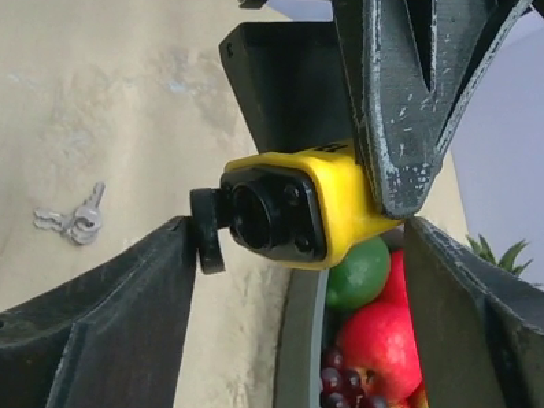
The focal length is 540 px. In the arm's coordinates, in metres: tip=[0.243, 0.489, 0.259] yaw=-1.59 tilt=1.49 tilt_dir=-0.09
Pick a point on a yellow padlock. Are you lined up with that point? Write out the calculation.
Yellow padlock: pixel (300, 203)
Where the gripper would land if it went straight down: (298, 227)
Error right in the picture: about -0.015 m
Error up in the picture: about -0.004 m
Picture right, in the arm's axes = (cos(yaw), sin(yaw)) = (cos(-1.59), sin(-1.59)) = (-0.019, -1.000)
Picture up, in the arm's axes = (-sin(yaw), cos(yaw)) = (1.000, -0.019)
Move = error right * picture right + error up * picture up = -0.015 * (-0.019, -1.000) + (-0.004) * (1.000, -0.019) = (-0.004, 0.015) m
Target = tip + move = (0.243, 0.489) + (-0.004, 0.015) = (0.239, 0.504) m
Length of the move = sqrt((-0.004)^2 + 0.015^2) = 0.016 m
Lined up (within 0.02 m)? 0.016 < 0.02, so yes
